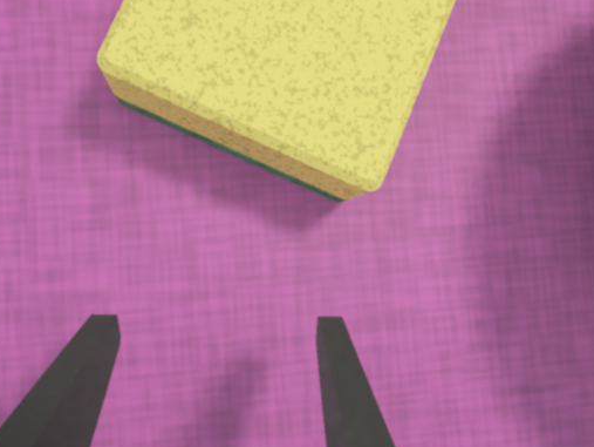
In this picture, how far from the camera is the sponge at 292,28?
The camera is 10.6 centimetres from the sponge at 292,28.
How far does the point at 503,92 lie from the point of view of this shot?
Close to 14.8 centimetres.
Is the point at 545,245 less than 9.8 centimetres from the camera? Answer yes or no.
No
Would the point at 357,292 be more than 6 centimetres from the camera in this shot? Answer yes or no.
Yes
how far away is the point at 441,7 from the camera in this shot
Looks like 11.5 centimetres.
